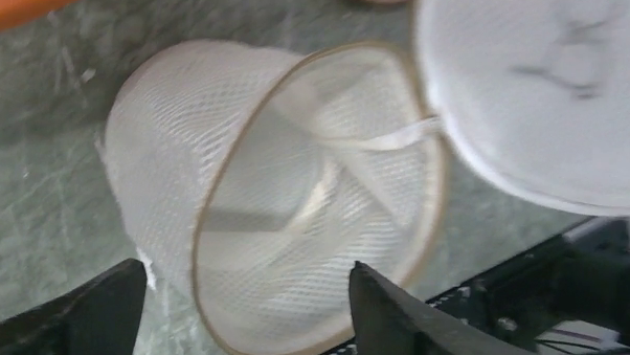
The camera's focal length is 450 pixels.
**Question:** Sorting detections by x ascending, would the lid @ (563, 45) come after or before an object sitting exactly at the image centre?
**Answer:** after

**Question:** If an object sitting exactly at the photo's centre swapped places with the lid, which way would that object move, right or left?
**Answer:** right

